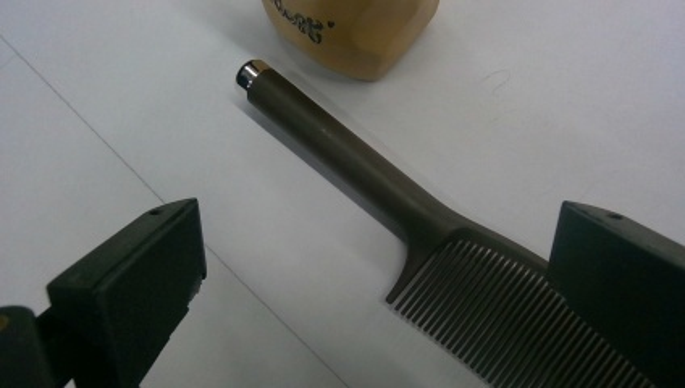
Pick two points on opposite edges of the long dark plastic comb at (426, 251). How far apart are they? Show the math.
Physical size ≈ 4.4 cm
Endpoints: (387, 301), (456, 214)
Size in the image = √((456 - 387)² + (301 - 214)²) = 111 px
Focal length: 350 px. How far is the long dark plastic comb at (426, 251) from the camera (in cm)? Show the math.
Distance from the camera = focal length × physical size / size in the image = 350 × 4.4 / 111 = 13.9 cm
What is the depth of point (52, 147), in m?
0.178
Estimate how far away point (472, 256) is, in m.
0.137
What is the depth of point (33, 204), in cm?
17.1
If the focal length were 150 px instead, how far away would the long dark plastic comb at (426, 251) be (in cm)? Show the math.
Distance from the camera = focal length × physical size / size in the image = 150 × 4.4 / 111 = 5.9 cm
